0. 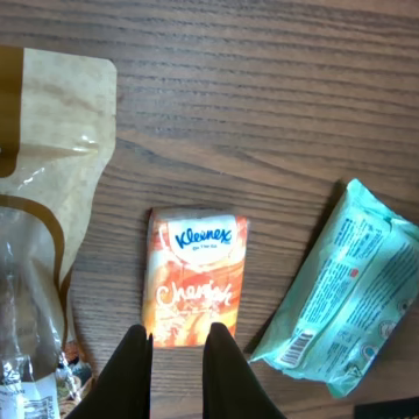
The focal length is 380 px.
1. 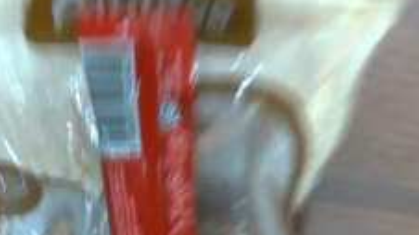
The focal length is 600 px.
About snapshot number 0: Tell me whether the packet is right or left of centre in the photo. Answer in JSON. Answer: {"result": "right"}
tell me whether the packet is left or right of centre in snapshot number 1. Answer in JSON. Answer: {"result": "right"}
